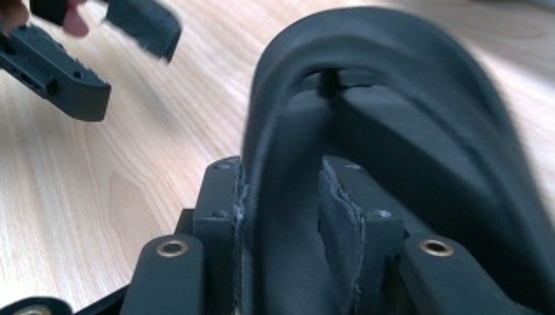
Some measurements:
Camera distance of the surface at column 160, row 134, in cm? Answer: approximately 22.9 cm
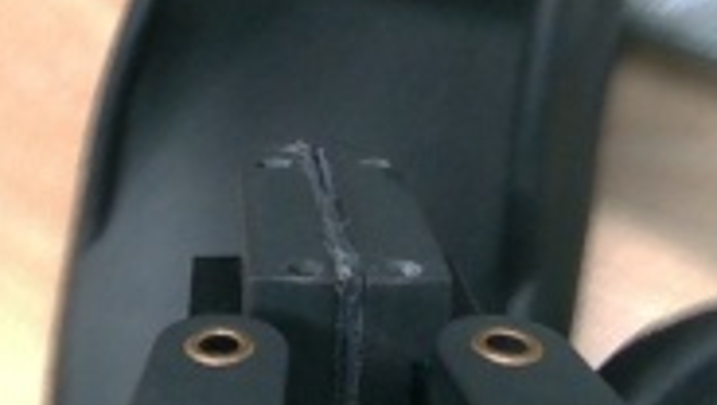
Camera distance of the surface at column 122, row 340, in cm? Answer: approximately 17.0 cm
